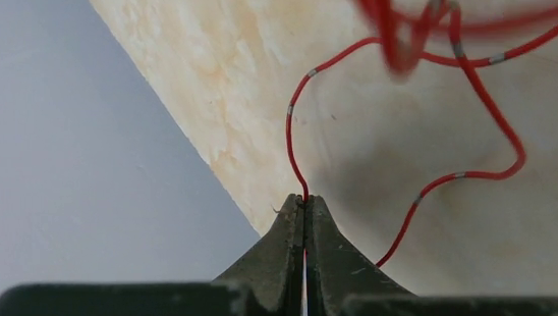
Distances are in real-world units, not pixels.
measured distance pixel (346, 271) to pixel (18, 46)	294 millimeters
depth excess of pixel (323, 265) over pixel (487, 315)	56 millimeters
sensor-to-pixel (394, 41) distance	96 millimeters
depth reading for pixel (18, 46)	294 millimeters
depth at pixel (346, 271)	83 millimeters
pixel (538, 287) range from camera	98 millimeters
